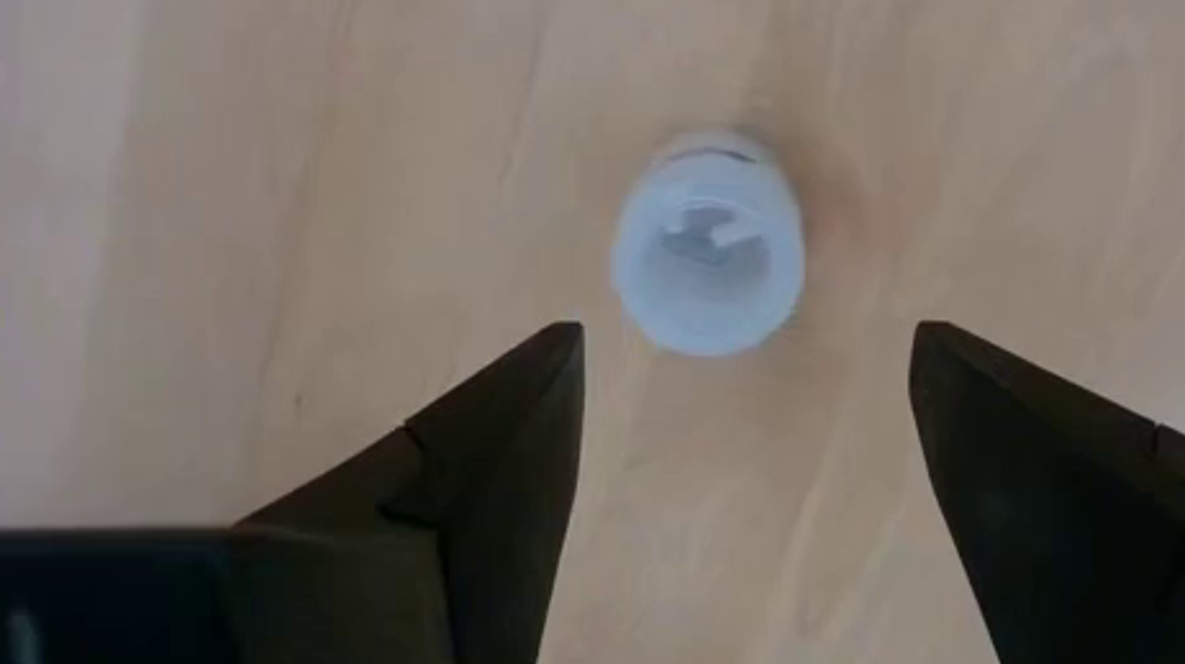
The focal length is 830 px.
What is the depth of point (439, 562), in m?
0.065
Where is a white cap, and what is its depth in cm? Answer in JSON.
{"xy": [709, 232], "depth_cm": 13.6}
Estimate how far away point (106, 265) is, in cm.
21.0
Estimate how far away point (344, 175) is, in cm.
19.9
